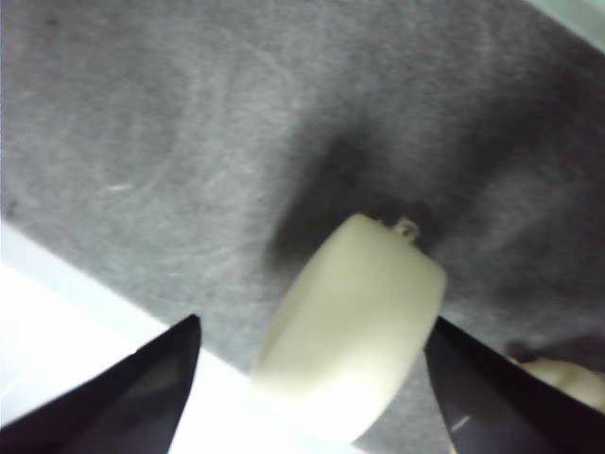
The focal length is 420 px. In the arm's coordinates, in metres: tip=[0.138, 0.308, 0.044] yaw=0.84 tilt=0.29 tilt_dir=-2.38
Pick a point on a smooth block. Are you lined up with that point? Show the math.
Smooth block: at (352, 323)
Where the gripper would land: (313, 328)
Gap right in the image ≈ 0.015 m
Gap up in the image ≈ 0.015 m
Image right, in the arm's axes = (cos(yaw), sin(yaw)) = (cos(0.84), sin(0.84)) = (0.667, 0.745)
Image up, in the arm's axes = (-sin(yaw), cos(yaw)) = (-0.745, 0.667)
Move = gap right × image right + gap up × image up = 0.015 × (0.667, 0.745) + 0.015 × (-0.745, 0.667) = (-0.001, 0.021) m
Target = tip + move = (0.138, 0.308) + (-0.001, 0.021) = (0.137, 0.329) m
Length of the move = √((-0.001)² + 0.021²) = 0.021 m
Lined up (within 0.02 m)? 0.021 ≥ 0.02, so no
